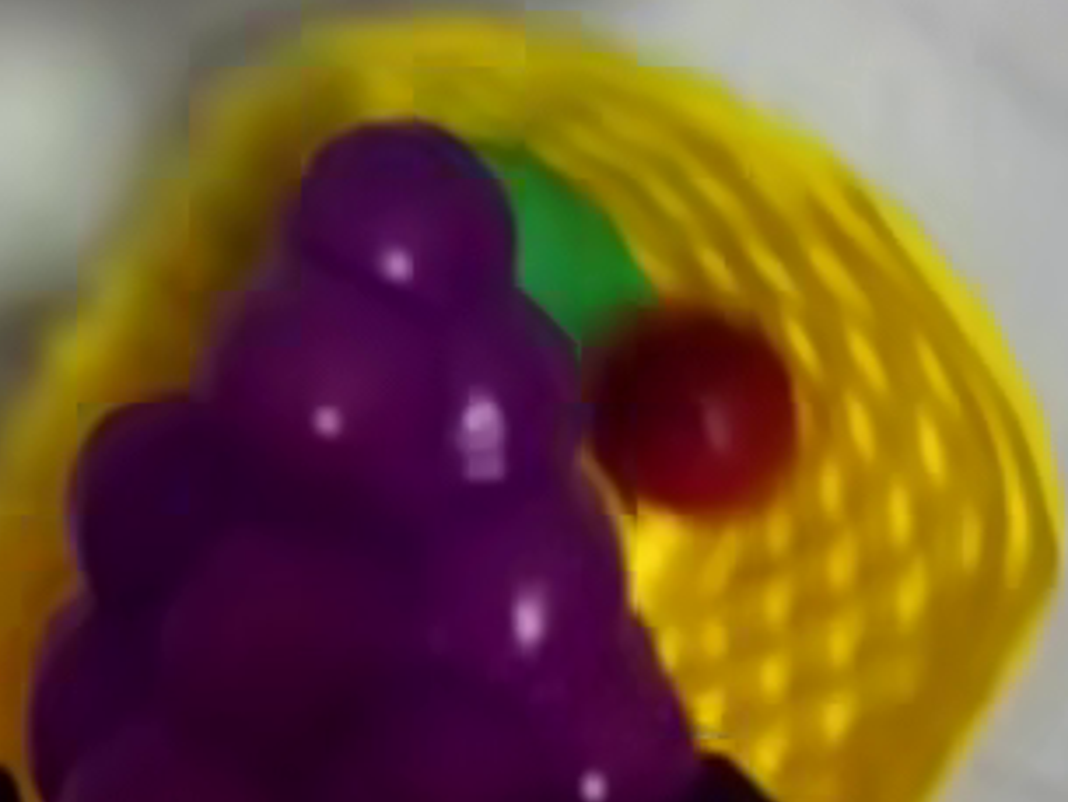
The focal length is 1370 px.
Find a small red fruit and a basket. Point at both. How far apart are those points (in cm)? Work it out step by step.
Small red fruit: at (695, 411), depth: about 27.9 cm
Basket: at (863, 614), depth: about 27.8 cm
Gap across the image: about 5.7 cm
Depth gap = 27.9 - 27.8 = 0.1 cm
Distance = sqrt(gap across the image^2 + depth gap^2) = sqrt(5.7^2 + 0.1^2) = 5.7 cm
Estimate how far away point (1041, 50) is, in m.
0.318
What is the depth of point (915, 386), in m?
0.256
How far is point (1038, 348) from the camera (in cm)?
33.8
